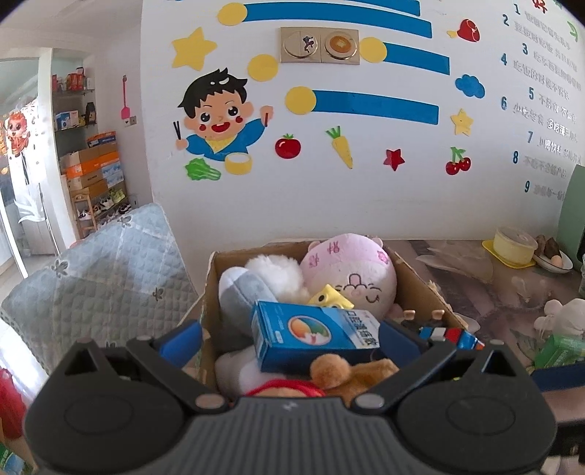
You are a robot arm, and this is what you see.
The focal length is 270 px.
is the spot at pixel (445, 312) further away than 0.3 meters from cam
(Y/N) N
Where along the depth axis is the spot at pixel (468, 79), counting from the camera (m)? approximately 0.46 meters
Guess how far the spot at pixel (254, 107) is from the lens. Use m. approximately 0.53 meters
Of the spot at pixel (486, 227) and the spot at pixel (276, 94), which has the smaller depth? the spot at pixel (276, 94)
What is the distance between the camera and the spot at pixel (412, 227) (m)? approximately 0.66 meters
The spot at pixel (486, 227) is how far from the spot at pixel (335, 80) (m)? approximately 0.58 meters
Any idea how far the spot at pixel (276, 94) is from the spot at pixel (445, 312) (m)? approximately 0.53 meters
